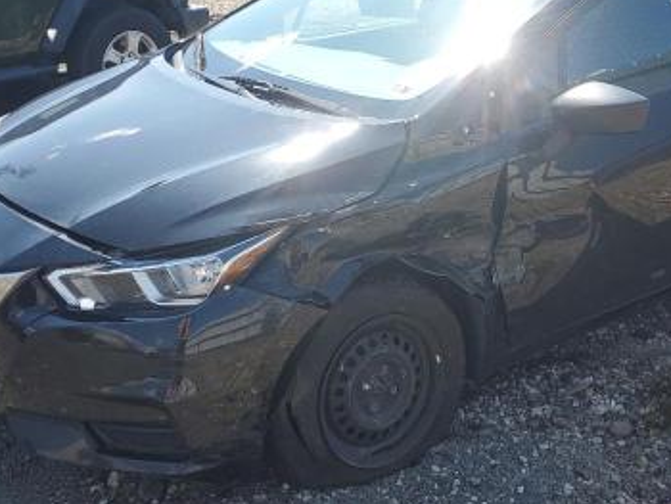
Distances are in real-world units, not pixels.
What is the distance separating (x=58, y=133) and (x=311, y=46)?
3.39 ft

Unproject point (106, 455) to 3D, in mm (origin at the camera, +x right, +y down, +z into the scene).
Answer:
(-657, 583, 2880)

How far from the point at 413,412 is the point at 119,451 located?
94 centimetres

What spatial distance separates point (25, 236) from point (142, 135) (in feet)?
1.79

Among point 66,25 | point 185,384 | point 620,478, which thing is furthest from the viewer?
point 66,25

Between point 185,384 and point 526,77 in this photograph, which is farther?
point 526,77

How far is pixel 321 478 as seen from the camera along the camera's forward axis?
10.2 ft

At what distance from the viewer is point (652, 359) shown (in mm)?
3984

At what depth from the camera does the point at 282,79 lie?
3581 mm

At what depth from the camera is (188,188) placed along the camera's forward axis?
2.90 metres

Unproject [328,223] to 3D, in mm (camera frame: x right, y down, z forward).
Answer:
(-19, -86, 2881)

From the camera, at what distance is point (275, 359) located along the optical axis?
9.34 ft

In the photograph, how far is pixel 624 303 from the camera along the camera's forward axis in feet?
12.4

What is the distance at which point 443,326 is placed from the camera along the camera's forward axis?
3173 mm

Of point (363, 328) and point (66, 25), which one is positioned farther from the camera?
point (66, 25)

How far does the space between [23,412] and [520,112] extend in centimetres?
184

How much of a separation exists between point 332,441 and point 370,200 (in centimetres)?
77

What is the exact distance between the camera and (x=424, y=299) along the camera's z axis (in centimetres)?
310

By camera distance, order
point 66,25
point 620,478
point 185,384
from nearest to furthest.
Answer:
point 185,384 < point 620,478 < point 66,25

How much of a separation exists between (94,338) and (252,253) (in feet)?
1.61

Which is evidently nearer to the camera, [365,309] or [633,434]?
[365,309]

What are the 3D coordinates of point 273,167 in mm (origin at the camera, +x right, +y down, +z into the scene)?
(-188, -257, 2950)

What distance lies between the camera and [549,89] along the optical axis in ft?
11.0
